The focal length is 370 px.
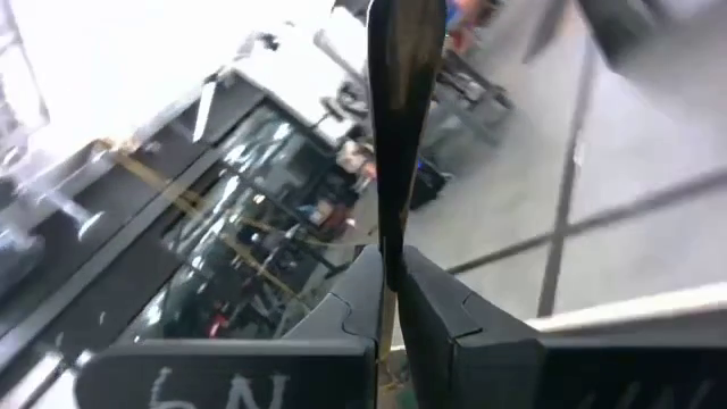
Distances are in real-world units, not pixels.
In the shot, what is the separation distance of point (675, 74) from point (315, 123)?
11.409 ft

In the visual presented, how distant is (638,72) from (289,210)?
11.502 ft

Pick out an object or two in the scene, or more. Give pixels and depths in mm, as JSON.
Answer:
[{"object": "dark spoon", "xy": [404, 114], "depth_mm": 68}]

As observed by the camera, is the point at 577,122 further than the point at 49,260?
No

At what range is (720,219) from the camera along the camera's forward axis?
1.123 m

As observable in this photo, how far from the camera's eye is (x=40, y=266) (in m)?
3.542

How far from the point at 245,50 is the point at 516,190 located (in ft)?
11.269

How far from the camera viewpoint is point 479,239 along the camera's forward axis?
225.1 cm

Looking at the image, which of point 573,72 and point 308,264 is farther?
point 308,264

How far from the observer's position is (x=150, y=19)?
351.9 centimetres

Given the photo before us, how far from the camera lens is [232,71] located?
462.4cm

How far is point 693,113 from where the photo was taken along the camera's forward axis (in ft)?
4.910

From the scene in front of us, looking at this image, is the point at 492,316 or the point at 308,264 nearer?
the point at 492,316

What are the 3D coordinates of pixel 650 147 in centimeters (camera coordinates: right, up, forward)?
(124.0, 23.7, 157.2)

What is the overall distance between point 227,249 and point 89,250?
132.5 cm

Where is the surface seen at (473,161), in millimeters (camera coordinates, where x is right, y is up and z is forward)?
(956, 347, 3167)

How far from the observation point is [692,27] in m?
1.861

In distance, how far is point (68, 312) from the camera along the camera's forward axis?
3492 mm
